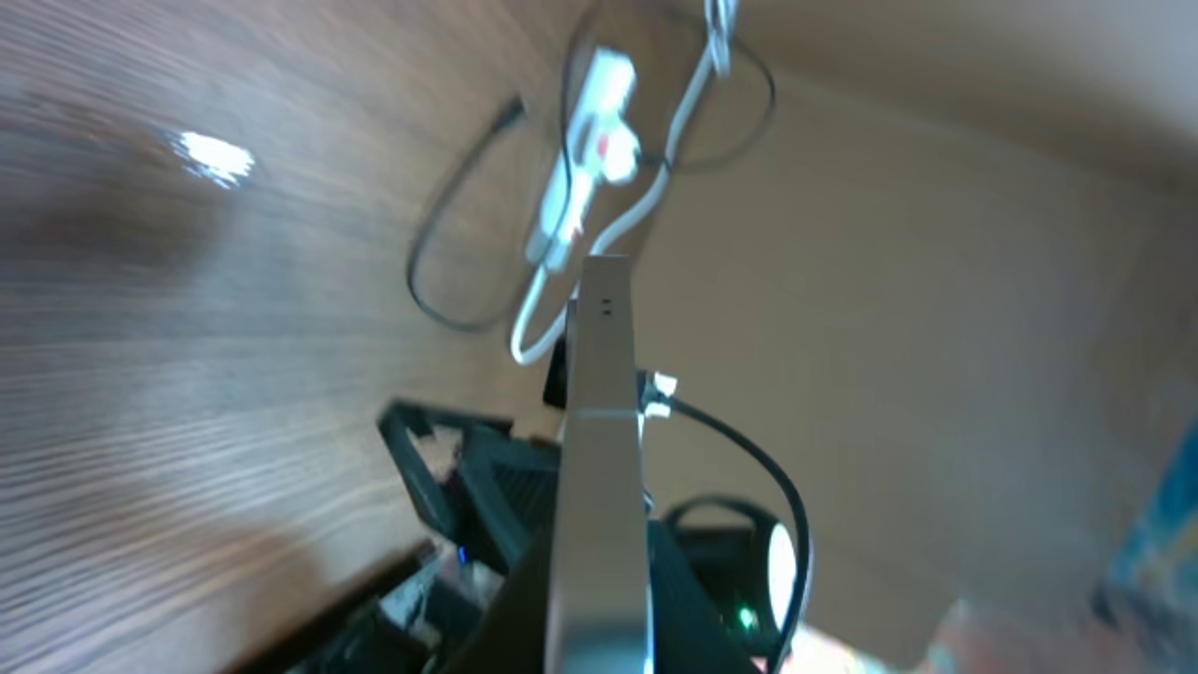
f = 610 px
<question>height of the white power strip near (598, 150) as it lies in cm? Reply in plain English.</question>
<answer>I'd say 5.4 centimetres.</answer>
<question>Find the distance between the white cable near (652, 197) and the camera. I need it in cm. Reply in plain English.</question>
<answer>About 88.2 centimetres.</answer>
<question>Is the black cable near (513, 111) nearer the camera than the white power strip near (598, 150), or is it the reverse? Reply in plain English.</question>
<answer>Should be the black cable.</answer>
